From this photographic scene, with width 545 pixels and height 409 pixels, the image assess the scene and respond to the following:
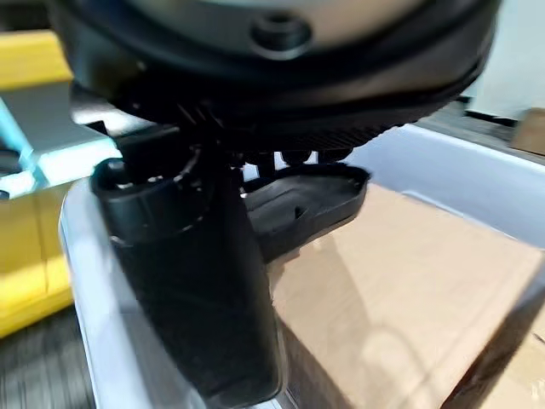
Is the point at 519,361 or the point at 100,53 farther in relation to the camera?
the point at 519,361

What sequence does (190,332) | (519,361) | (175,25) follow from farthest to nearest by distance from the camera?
(519,361), (190,332), (175,25)

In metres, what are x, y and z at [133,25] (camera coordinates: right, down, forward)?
(-0.023, -0.031, 0.042)

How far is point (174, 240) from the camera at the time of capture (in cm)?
5.5

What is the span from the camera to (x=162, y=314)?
0.062m

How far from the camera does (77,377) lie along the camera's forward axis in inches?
21.49

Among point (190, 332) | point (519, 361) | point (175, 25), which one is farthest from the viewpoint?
point (519, 361)

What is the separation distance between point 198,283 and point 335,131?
48 millimetres

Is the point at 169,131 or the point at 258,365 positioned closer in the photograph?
the point at 169,131

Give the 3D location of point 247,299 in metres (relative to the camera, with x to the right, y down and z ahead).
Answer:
(-0.006, 0.023, 0.067)

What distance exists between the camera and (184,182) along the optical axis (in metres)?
0.053

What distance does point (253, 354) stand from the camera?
0.241 ft

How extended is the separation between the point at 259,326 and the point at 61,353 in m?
0.760

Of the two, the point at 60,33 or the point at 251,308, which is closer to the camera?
the point at 60,33

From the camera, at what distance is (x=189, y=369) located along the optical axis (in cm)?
6.9

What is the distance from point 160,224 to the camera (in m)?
0.053

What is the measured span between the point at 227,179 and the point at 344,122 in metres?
0.030

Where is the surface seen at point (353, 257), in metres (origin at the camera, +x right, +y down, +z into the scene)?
(0.077, 0.043, 0.240)

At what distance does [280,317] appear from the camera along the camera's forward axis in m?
0.197

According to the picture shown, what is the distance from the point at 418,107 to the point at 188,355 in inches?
3.21

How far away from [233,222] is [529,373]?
0.244 m

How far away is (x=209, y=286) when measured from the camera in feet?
0.202

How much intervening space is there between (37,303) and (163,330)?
63.7 centimetres
